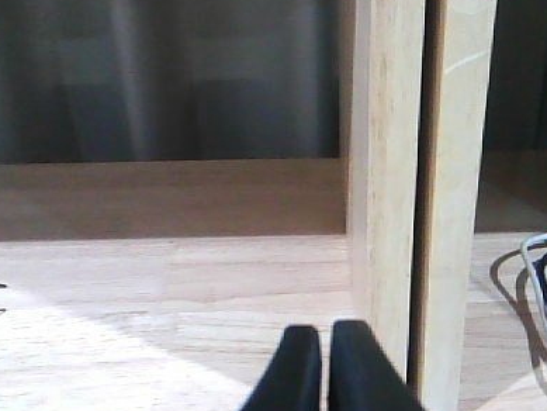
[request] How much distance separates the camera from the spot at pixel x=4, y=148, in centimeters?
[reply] 64.7 centimetres
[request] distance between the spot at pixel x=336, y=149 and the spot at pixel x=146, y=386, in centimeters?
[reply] 35.3 centimetres
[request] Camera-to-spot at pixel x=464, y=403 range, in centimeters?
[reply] 32.3 centimetres
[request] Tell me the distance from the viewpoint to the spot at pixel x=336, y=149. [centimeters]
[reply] 64.5 centimetres
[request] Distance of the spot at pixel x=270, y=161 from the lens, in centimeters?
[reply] 57.0 centimetres
